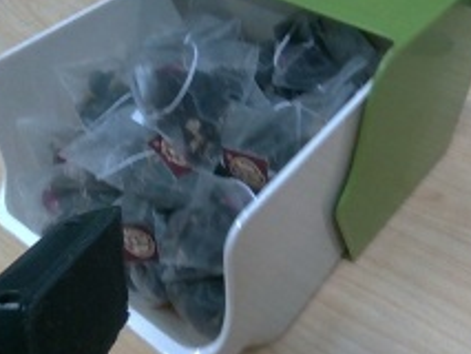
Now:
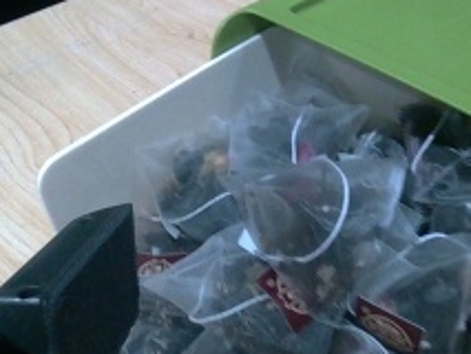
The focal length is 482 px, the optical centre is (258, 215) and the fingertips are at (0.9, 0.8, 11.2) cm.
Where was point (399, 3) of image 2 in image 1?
out of view
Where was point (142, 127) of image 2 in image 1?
[59, 46]
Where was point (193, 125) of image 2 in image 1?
[105, 51]
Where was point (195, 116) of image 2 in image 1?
[107, 43]
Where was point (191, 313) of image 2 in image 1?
[98, 173]
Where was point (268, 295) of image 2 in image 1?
[154, 151]
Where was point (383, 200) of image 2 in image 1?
[241, 76]
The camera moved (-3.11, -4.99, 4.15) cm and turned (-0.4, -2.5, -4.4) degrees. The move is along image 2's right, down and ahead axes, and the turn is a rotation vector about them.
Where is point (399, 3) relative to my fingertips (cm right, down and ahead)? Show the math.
In image 1: out of view, so can't triangulate
Estimated depth ≈ 19.7 cm
Right of the camera = (x - centre x) × depth / focal length = (399 - 258) × 19.7 / 482 = 5.8 cm
Down from the camera = (y - centre y) × depth / focal length = (3 - 215) × 19.7 / 482 = -8.7 cm
Offset = (right, down, depth) - fingertips = (5.8, -8.7, 19.7) - (0.9, 0.8, 11.2) = (4.9, -9.5, 8.5) cm
Would closing now pinch that exact spot? no
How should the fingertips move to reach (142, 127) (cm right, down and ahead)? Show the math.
In image 1: (59, 46)
Lens distortion: small
With the camera's turn undone = (59, 46) rotated by (0.4, 2.5, 4.4) degrees = (96, 31)
Parallax in y = 31 - 127 = -96 px
Pixels from centre = 31 - 215 = -184 px
Depth = (focal length × move down - pixels from centre × move ahead) / parallax = (482 × (-4.99) - (-184) × 4.15) / (-96) = (-2405.18 - (-763.6)) / (-96) = -1641.58 / (-96) = 17.1 cm
Right of the camera = (x - centre x) × depth / focal length = (142 - 258) × 17.1 / 482 = -4.1 cm
Down from the camera = (y - centre y) × depth / focal length = (127 - 215) × 17.1 / 482 = -3.1 cm
Offset = (right, down, depth) - fingertips = (-4.1, -3.1, 17.1) - (0.9, 0.8, 11.2) = (-5.0, -3.9, 5.9) cm
Would closing now pinch that exact spot? no
